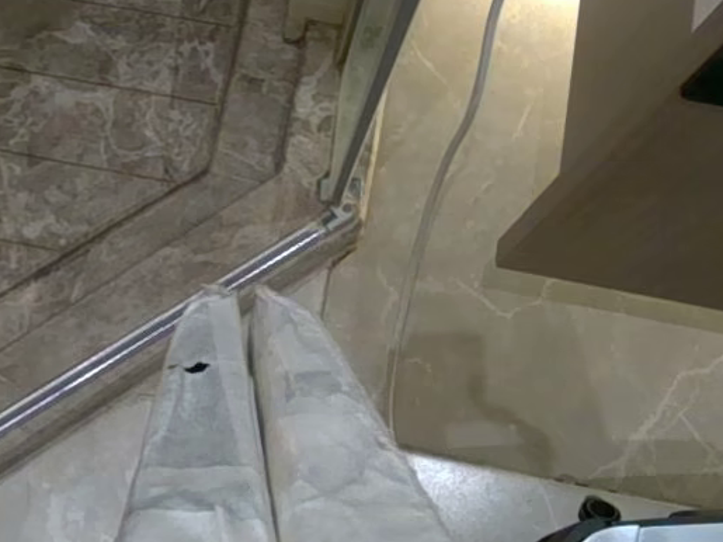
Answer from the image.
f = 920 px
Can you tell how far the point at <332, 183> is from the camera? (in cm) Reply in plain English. About 70.6 cm from the camera.
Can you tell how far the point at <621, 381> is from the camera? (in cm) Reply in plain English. About 75.3 cm from the camera.
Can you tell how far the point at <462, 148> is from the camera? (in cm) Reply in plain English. About 79.6 cm from the camera.
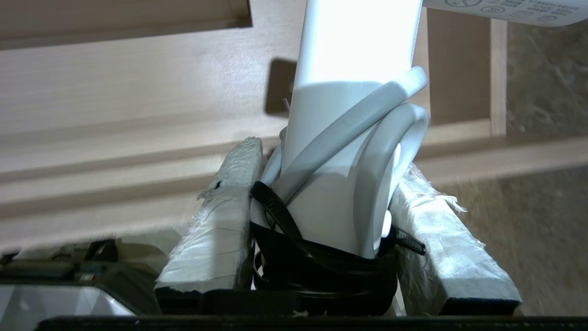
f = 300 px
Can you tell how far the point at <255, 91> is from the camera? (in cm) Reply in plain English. About 38.2 cm from the camera.
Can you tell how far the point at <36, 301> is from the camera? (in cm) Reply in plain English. About 42.9 cm from the camera.
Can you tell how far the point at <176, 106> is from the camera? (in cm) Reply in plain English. About 37.2 cm from the camera.
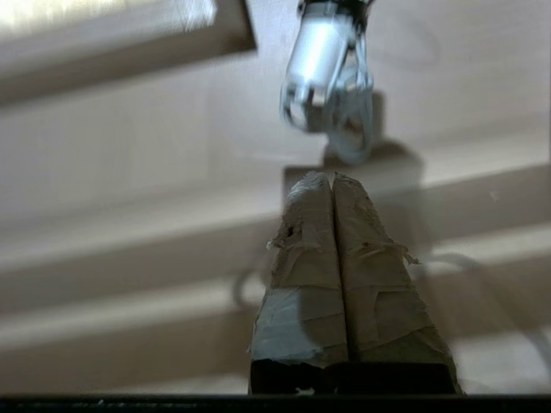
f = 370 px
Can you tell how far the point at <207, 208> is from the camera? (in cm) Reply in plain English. About 34.1 cm from the camera.
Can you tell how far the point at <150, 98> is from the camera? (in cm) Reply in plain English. About 31.1 cm from the camera.
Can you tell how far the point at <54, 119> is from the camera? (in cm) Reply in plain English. About 32.2 cm from the camera.
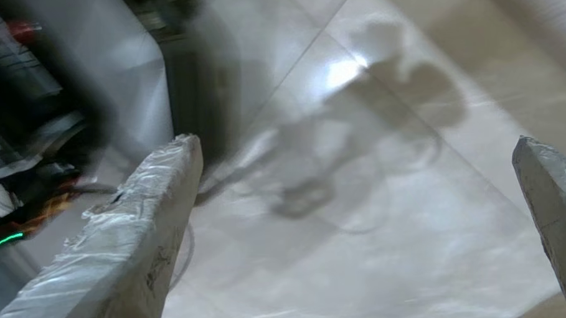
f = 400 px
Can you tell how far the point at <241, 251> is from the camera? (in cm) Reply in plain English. About 66.9 cm from the camera.
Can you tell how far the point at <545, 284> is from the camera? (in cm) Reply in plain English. About 54.3 cm from the camera.
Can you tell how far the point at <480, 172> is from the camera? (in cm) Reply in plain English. About 51.7 cm from the camera.
